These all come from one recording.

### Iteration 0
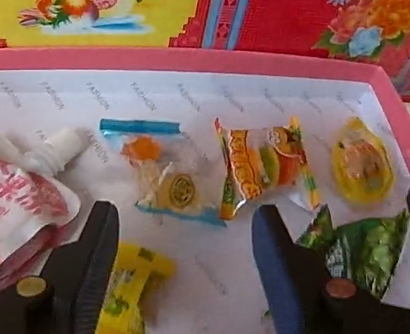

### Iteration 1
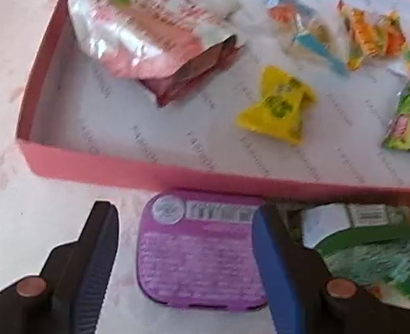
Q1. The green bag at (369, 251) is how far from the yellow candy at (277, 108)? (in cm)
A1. I'd say 8.2 centimetres.

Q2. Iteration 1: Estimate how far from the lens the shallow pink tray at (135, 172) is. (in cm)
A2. It's 15.1 centimetres away.

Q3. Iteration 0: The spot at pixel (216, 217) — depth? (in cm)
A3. The camera is 18.6 centimetres from the spot at pixel (216, 217).

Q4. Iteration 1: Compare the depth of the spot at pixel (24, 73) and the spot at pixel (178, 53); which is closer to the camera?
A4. The spot at pixel (178, 53) is nearer the lens.

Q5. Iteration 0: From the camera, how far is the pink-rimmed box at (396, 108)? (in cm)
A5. Somewhere near 21.7 centimetres.

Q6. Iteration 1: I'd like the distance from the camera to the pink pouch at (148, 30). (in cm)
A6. Maybe 16.1 centimetres.

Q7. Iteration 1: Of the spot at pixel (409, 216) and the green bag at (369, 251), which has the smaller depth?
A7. The nearer one is the green bag at (369, 251).

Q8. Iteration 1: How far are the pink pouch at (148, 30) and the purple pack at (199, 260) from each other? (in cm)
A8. They're about 10.0 centimetres apart.

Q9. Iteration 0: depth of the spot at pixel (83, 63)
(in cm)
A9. It's about 20.2 centimetres away.

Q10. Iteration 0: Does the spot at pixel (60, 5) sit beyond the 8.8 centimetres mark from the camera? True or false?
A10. True

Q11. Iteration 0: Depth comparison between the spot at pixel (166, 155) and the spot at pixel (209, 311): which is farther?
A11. The spot at pixel (166, 155) is farther.

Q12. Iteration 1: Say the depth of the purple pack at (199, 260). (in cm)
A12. The purple pack at (199, 260) sits about 14.7 centimetres away.

